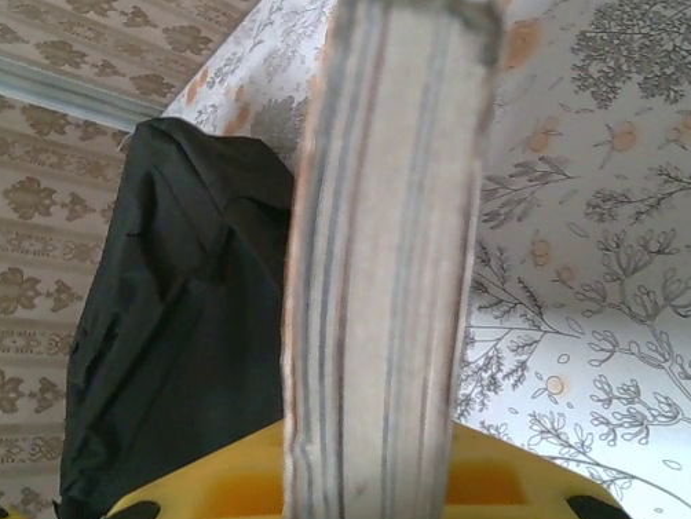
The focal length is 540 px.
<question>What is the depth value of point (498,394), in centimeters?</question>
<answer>29.0 cm</answer>
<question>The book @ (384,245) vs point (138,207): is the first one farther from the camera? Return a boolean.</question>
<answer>false</answer>
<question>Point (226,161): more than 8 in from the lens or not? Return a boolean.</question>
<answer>true</answer>
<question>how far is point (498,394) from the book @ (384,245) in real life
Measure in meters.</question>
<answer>0.264 m</answer>
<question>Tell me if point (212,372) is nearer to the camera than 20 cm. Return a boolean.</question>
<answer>false</answer>
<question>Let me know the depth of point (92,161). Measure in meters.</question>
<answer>0.876 m</answer>
